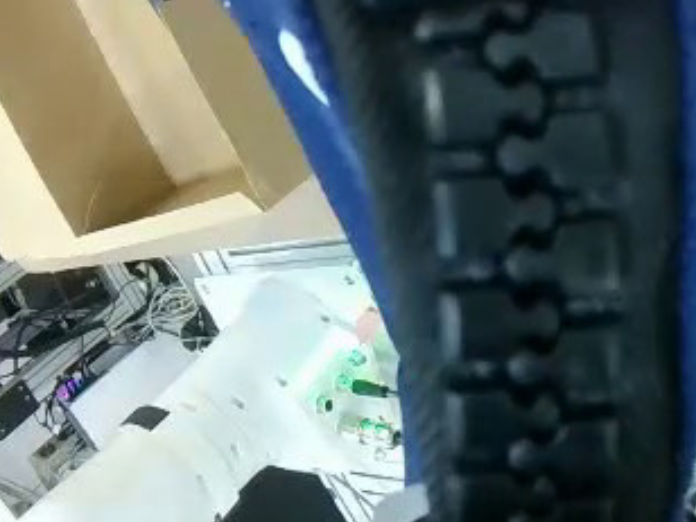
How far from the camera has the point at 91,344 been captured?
7.797 feet

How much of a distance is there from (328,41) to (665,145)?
29 millimetres

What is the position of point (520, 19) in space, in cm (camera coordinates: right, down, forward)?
(1.3, -1.8, 5.7)

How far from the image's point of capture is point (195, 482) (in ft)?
2.022

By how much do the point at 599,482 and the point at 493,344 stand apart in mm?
17

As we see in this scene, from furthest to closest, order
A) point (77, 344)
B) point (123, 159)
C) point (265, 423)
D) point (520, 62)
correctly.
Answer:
point (77, 344)
point (265, 423)
point (123, 159)
point (520, 62)

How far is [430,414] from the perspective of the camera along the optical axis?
0.068m

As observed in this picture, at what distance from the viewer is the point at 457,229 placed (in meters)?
0.062

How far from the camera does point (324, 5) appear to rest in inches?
2.52

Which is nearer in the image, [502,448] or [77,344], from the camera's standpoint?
[502,448]

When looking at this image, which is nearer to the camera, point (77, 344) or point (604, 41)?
point (604, 41)

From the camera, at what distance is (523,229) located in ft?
0.199

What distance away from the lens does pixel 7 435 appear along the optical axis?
2.081 meters

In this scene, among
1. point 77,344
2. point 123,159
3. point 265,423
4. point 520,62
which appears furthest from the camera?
point 77,344

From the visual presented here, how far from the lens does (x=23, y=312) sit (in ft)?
7.694

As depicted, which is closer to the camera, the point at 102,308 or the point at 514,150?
the point at 514,150

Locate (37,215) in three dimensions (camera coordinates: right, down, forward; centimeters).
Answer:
(-24.9, -3.4, 61.8)

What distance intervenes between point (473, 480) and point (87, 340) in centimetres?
244.6

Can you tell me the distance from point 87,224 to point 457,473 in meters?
0.546

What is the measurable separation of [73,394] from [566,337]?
2459 millimetres

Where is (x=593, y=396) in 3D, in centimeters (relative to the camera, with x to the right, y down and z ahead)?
(2.0, 1.1, 6.4)

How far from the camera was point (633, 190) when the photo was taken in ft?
0.200
